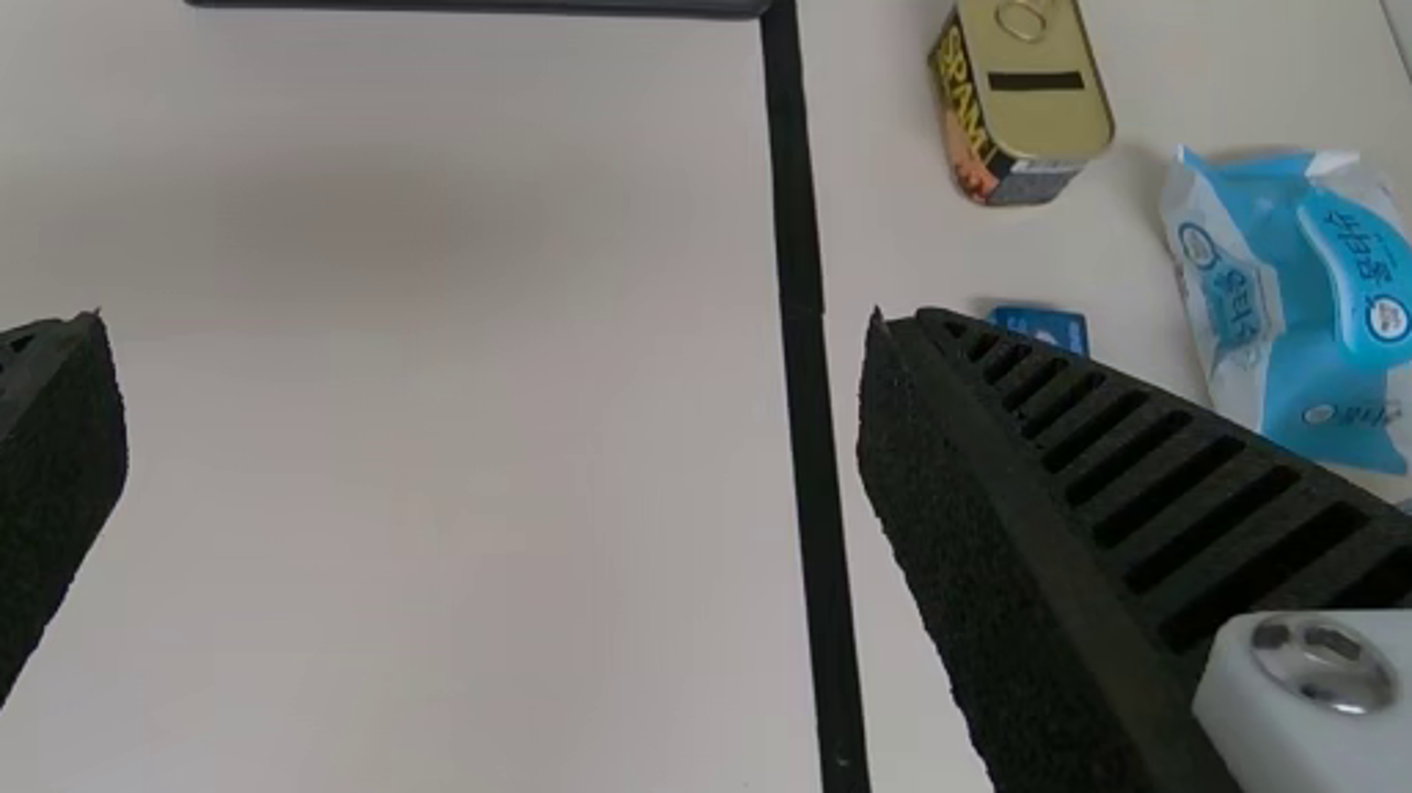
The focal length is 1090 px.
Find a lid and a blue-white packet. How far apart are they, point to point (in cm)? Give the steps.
Lid: pixel (1036, 70), depth ≈ 47.4 cm
Blue-white packet: pixel (1311, 309), depth ≈ 41.6 cm
Gap in the image plane ≈ 13.3 cm
Depth gap = 47.4 − 41.6 = 5.8 cm
Straight-line distance = √(gap in the image plane² + depth gap²) = √(13.3² + 5.8²) = 14.5 cm
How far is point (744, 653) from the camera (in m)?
0.41
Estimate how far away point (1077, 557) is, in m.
0.08
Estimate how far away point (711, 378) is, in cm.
45.7
